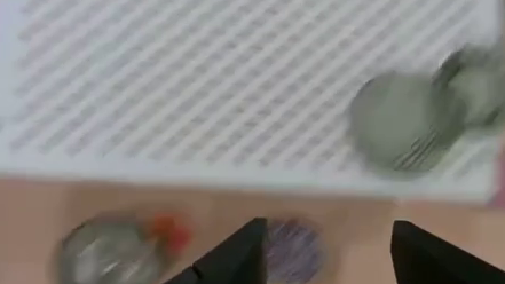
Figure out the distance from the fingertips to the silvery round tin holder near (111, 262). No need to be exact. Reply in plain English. Straight-line range from the fingertips to the silvery round tin holder near (111, 262): 24 centimetres.
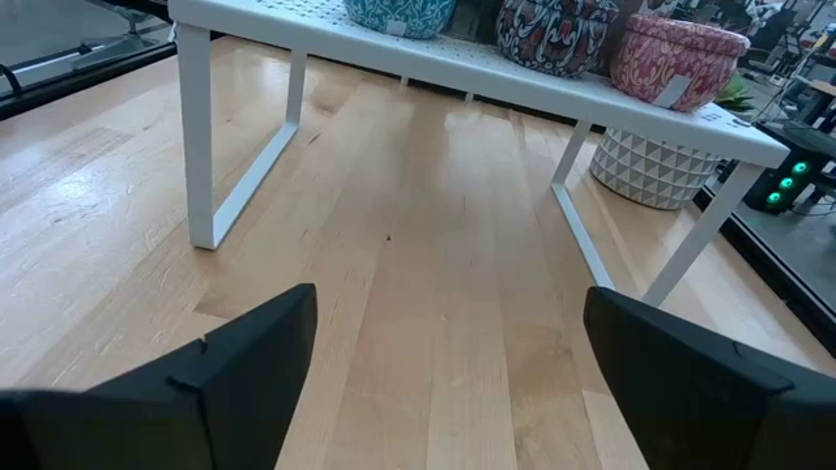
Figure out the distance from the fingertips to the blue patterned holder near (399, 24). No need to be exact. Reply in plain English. Straight-line range from the fingertips to the blue patterned holder near (399, 24): 16 centimetres.
